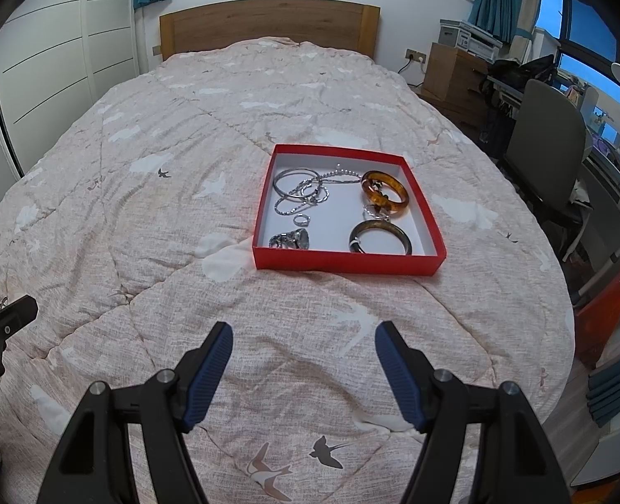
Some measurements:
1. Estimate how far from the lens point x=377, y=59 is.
142.8 cm.
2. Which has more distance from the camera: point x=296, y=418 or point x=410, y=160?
Point x=410, y=160.
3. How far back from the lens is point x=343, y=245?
28.9 cm.
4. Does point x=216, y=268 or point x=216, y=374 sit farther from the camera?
Point x=216, y=268.
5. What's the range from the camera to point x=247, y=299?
22.8 cm.
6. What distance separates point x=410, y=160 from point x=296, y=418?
44.5 cm.
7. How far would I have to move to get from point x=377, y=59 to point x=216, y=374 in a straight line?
206.1 cm.
